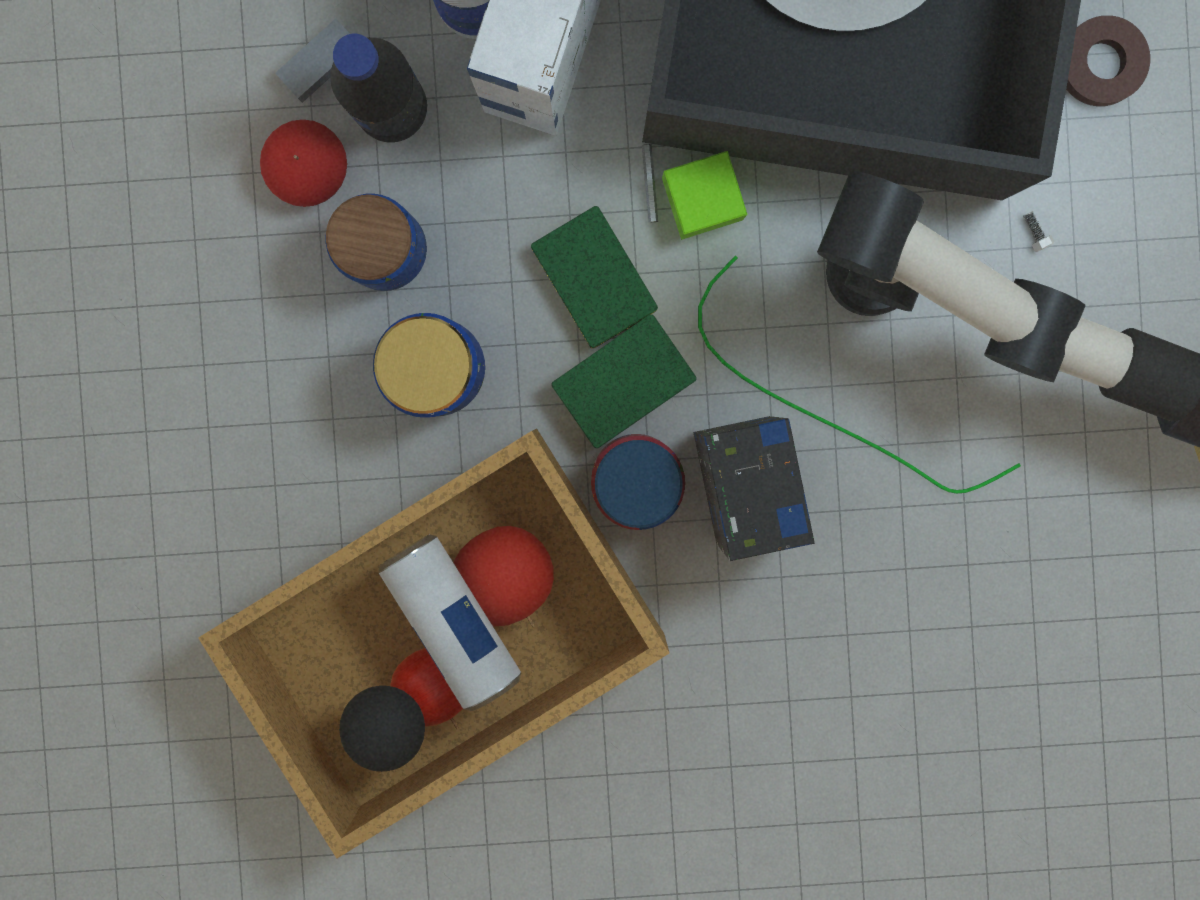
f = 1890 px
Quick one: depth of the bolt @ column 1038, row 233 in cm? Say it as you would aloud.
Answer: one hundred fifty-five centimetres
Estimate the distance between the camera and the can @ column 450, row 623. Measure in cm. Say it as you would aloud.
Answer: one hundred forty-five centimetres
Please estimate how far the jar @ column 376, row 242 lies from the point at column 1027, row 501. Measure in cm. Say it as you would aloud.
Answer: fifty-seven centimetres
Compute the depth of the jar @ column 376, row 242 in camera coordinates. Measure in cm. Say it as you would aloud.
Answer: one hundred forty-four centimetres
